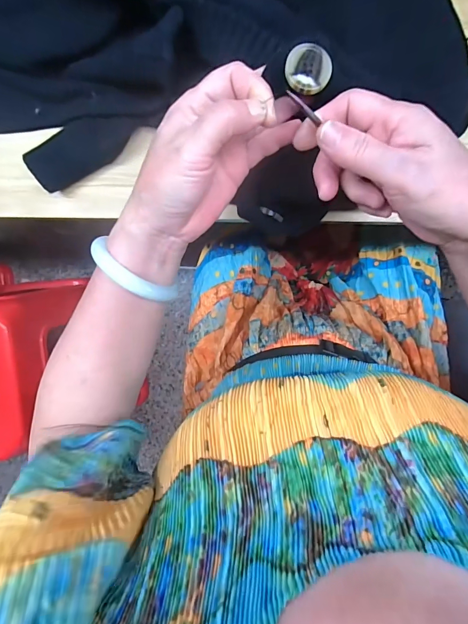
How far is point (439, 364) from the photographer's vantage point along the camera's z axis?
511 millimetres

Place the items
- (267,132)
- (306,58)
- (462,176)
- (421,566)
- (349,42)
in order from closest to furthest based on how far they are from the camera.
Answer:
(421,566) → (462,176) → (306,58) → (267,132) → (349,42)

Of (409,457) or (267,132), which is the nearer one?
(409,457)

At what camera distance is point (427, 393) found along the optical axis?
23.8cm

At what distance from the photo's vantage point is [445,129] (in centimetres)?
19.2

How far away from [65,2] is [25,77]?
8.7 centimetres

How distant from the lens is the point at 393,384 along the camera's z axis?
0.802 feet

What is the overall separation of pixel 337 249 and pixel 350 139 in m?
0.528

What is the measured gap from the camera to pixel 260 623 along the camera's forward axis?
0.148 m

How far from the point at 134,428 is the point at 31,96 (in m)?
0.377

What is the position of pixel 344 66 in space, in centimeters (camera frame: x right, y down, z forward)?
(9.5, -21.1, 31.1)

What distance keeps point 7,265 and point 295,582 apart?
1.331 m

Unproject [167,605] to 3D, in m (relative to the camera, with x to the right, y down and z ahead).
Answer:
(-0.028, 0.126, 0.154)

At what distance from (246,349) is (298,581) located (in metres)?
0.290

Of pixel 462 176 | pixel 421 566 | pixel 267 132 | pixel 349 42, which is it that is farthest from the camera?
pixel 349 42

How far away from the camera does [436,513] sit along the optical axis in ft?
0.608

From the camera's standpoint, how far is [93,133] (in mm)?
383

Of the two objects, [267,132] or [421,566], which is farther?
[267,132]

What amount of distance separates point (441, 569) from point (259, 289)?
441 millimetres

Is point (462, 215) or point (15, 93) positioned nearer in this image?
point (462, 215)

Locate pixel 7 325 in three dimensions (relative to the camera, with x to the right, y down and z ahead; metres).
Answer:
(-0.436, 0.026, 0.695)

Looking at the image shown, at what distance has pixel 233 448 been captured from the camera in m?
0.222

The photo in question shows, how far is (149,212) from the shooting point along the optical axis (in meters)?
0.222
